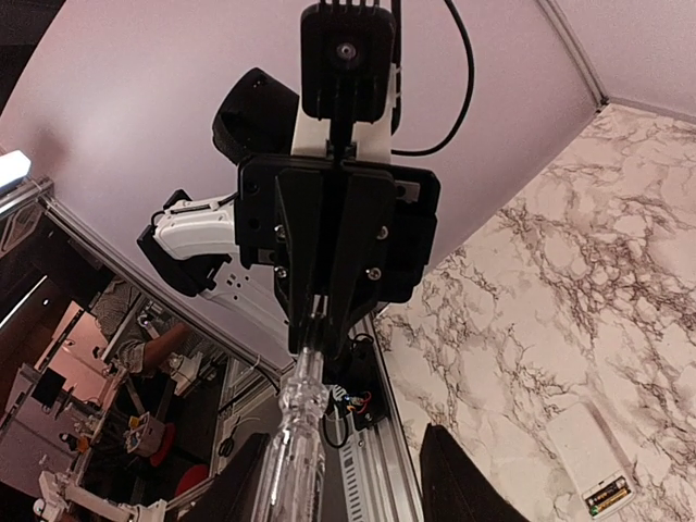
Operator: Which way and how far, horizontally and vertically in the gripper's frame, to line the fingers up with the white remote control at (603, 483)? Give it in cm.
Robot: Right 25.9 cm, down 22.8 cm.
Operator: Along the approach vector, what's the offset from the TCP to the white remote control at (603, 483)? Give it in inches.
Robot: 2.8 in.
